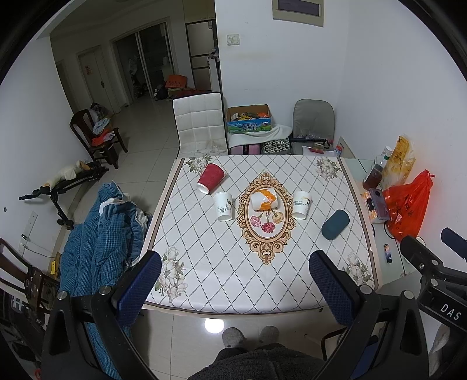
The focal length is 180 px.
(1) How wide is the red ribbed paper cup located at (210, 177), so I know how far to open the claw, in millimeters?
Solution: 89
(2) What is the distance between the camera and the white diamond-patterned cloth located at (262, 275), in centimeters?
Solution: 57
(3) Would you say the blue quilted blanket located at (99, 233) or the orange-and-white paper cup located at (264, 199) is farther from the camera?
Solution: blue quilted blanket
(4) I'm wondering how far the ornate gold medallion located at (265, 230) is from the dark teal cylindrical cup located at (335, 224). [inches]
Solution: 11
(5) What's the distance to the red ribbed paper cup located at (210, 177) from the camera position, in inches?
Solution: 30
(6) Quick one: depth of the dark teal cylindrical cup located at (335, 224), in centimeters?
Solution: 60
